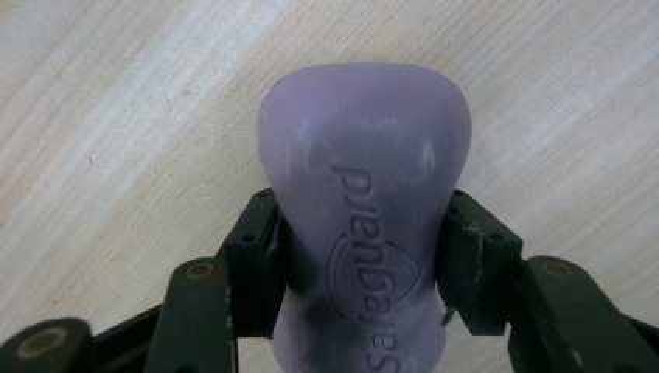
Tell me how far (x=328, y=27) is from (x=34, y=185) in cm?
10.2

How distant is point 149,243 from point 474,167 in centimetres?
10.8

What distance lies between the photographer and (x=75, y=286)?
11.4 centimetres

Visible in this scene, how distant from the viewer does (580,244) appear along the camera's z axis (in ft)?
0.380

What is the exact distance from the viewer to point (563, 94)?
0.101 metres

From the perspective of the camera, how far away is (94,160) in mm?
102

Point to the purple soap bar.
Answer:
(362, 233)

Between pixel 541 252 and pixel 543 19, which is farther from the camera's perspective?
pixel 541 252

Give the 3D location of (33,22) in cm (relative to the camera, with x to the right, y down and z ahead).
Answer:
(-8.0, -4.4, 9.1)

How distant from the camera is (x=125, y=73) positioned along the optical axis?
0.095 m

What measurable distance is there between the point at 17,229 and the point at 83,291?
0.092 ft

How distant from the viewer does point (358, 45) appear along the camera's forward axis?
0.095 m

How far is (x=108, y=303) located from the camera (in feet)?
0.380

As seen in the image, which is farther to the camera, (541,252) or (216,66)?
(541,252)

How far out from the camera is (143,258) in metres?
0.111

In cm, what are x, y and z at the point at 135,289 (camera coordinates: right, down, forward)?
(-6.6, 3.6, 11.5)
